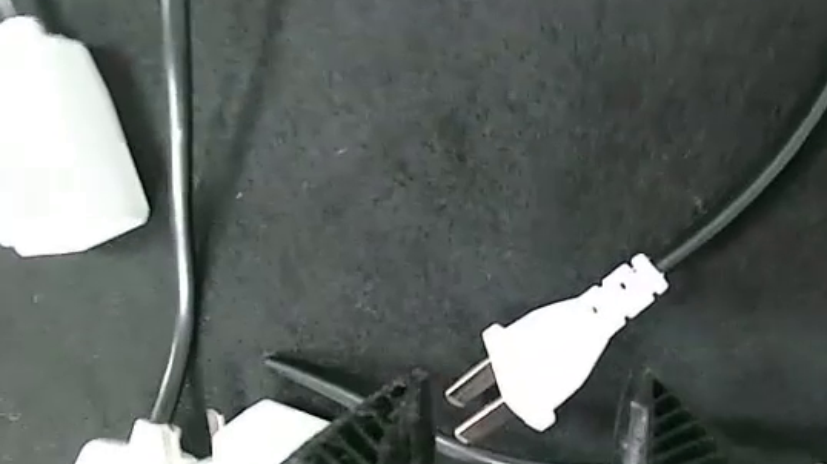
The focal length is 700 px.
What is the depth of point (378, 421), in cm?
11.7
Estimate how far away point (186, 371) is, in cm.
19.5
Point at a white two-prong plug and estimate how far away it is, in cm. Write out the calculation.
Pixel: (557, 349)
Edges: (518, 320), (588, 378)
Apparent size = sqrt((588 - 518)^2 + (378 - 320)^2) = 91 px
Physical size ≈ 1.9 cm
Distance from the camera = focal length * physical size / apparent size = 700 * 1.9 / 91 = 14.6 cm
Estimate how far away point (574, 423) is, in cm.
15.7
